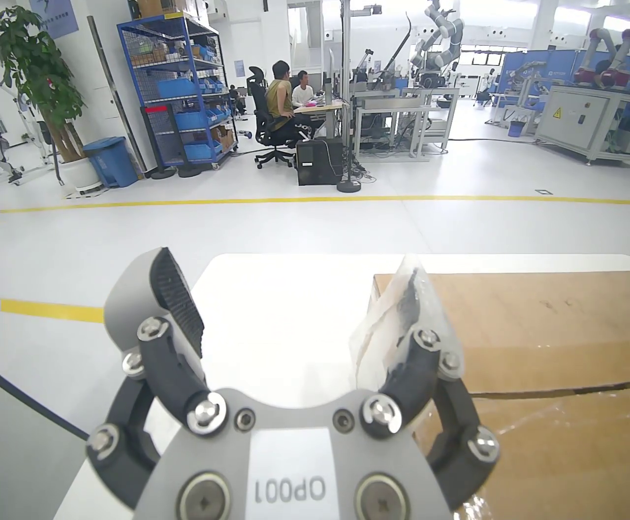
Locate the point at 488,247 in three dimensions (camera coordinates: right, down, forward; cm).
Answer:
(128.3, -5.6, 154.2)

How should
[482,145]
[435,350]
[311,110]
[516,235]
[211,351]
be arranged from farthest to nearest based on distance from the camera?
[482,145] → [311,110] → [516,235] → [211,351] → [435,350]

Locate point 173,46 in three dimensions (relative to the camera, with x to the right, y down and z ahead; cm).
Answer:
(-148.9, -248.8, 260.6)

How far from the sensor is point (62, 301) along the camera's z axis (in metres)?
1.379

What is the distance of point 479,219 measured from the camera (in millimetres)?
1825

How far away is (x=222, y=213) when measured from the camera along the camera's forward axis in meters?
2.207

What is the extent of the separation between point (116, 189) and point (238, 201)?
185.3cm

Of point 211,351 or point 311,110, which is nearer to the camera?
point 211,351

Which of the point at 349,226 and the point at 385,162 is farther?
the point at 385,162

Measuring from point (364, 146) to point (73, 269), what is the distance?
12.414 feet

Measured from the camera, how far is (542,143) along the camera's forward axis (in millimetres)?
3500

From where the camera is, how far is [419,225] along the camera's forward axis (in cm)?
182.1

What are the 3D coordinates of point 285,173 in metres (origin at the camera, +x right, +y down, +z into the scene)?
(-0.181, -1.069, 3.018)

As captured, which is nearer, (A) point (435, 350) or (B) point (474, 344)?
(A) point (435, 350)

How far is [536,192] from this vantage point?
2.128 meters

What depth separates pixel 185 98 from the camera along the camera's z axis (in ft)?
8.886

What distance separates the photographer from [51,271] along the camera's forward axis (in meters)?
1.623

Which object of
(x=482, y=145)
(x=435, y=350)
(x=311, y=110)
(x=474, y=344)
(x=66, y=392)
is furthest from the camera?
(x=482, y=145)

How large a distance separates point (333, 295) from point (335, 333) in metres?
0.086

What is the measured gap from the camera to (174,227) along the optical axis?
2.046 m

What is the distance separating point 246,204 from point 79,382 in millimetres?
1789

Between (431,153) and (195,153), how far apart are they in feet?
10.719

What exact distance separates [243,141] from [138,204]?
273.8 centimetres
